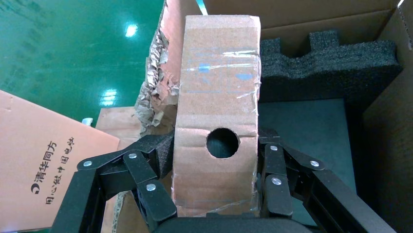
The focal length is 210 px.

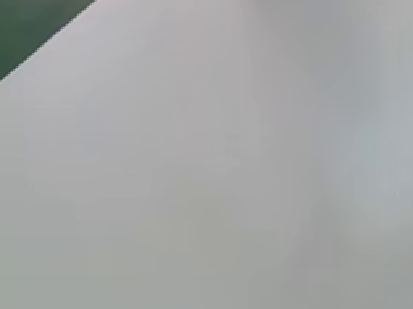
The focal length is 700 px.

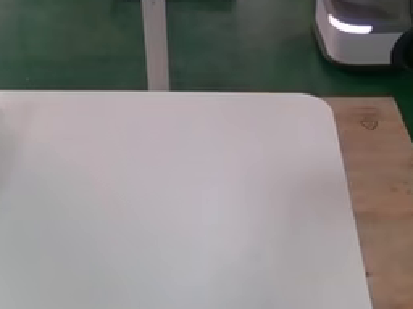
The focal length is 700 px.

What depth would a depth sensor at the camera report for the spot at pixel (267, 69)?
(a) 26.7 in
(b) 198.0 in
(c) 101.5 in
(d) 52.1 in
(c)
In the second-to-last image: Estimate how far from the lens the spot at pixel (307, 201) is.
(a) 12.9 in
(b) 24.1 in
(b)
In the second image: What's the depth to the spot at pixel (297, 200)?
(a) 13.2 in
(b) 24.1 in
(b)
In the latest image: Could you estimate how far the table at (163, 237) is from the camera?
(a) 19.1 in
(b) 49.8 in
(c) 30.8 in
(c)
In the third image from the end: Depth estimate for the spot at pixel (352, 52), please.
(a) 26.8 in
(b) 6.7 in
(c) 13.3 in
(c)
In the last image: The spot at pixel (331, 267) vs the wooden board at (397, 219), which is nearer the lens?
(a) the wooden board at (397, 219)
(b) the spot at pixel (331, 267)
(b)
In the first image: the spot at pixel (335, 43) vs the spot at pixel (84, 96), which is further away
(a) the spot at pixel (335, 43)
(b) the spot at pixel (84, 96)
(b)
